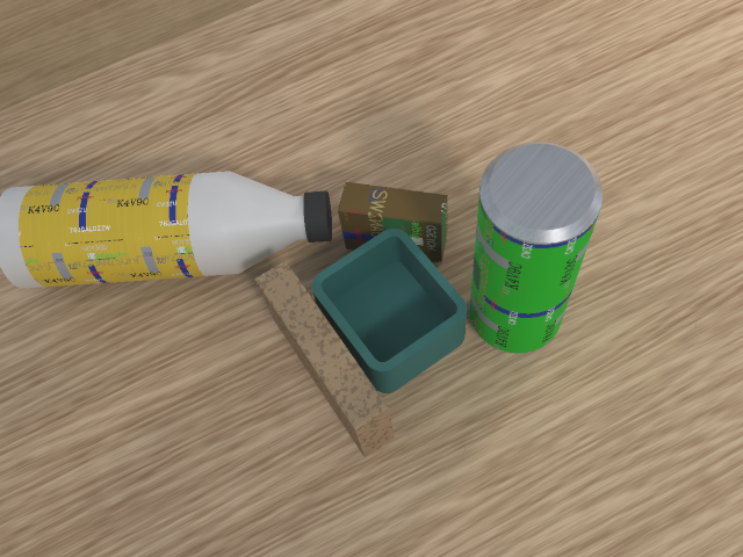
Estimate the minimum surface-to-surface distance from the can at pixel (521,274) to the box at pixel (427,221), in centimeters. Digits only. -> 2.8
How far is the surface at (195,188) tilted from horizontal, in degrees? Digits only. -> 11
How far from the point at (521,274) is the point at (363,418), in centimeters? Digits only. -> 10.3
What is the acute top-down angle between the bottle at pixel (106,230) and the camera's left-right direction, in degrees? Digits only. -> 2
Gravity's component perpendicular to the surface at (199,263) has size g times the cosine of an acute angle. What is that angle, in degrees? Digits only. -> 80
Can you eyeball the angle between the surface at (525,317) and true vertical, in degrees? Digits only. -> 0
